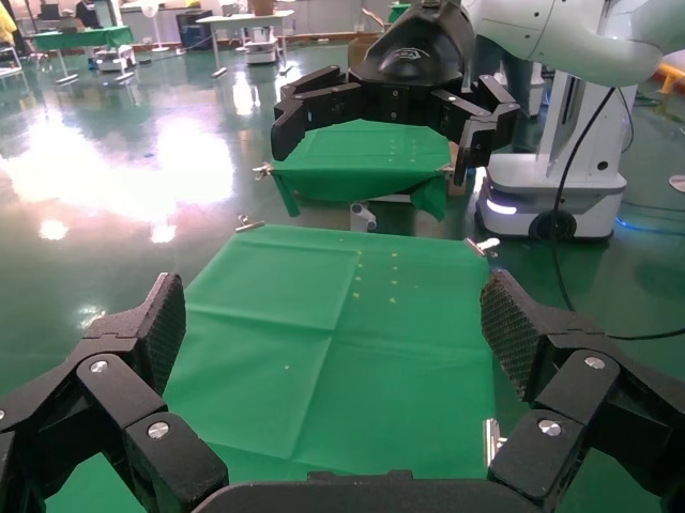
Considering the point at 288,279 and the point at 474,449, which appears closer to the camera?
the point at 474,449

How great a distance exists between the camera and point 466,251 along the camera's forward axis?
1.097 m

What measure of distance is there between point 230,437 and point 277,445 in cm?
6.8

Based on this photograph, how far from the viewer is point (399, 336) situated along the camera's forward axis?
836 mm

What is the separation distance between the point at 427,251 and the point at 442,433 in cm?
50.0

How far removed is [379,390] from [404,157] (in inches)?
43.40

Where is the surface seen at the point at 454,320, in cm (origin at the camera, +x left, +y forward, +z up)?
(-20.5, 88.3, -11.9)

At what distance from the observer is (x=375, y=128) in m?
1.915

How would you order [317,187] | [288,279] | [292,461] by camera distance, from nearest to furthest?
[292,461] → [288,279] → [317,187]

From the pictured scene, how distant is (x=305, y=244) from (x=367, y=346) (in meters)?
0.366

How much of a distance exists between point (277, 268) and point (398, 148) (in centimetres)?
92.6

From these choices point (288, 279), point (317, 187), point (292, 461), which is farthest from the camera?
point (317, 187)

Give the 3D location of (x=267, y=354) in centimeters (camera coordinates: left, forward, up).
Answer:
(12.9, 78.1, -16.7)

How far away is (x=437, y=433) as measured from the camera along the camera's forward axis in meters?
0.664

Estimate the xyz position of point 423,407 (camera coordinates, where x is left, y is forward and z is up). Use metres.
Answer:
(-0.119, 0.703, -0.226)

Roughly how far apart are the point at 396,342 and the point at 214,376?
315 mm

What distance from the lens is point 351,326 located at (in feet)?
2.794

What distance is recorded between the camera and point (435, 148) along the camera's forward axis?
1749 millimetres

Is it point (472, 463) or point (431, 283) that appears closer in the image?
point (472, 463)

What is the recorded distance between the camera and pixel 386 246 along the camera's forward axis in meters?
1.099

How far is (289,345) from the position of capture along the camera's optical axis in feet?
2.627

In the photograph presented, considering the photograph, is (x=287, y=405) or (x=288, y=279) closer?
(x=287, y=405)

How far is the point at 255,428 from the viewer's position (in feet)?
2.154
